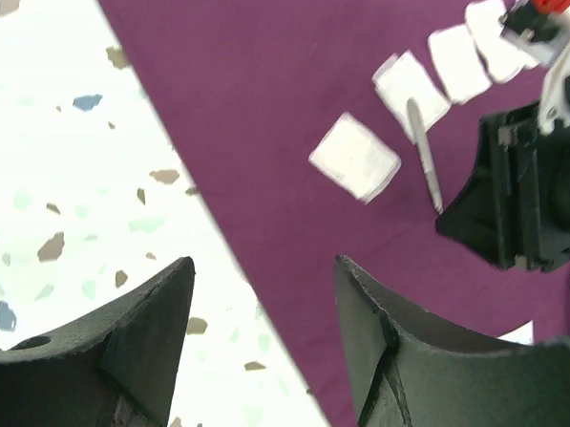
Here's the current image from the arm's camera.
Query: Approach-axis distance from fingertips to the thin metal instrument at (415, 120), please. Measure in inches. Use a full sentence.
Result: Moving straight along its axis, the tool tip reaches the level of the thin metal instrument at (415, 120) after 7.5 in.
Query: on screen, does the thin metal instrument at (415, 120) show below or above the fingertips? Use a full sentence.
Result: The thin metal instrument at (415, 120) appears above the fingertips in the frame.
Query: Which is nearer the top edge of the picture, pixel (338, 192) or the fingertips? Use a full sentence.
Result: Pixel (338, 192) is nearer the top of the picture than the fingertips.
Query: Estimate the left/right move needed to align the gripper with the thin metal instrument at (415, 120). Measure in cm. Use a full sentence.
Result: The arm's lateral step to align the jaws with the thin metal instrument at (415, 120) is 12.6 cm right.
